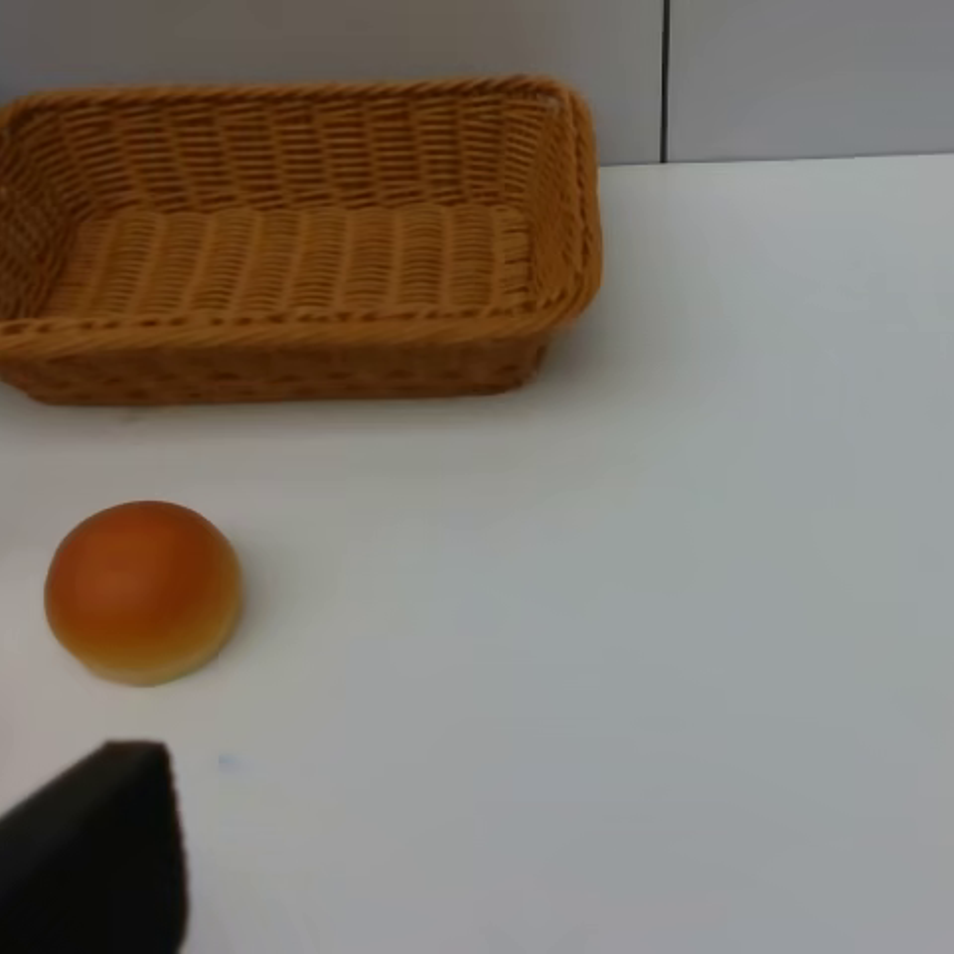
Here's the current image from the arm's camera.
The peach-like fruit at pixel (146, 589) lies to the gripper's left.
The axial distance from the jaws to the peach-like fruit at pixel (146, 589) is 283 millimeters.
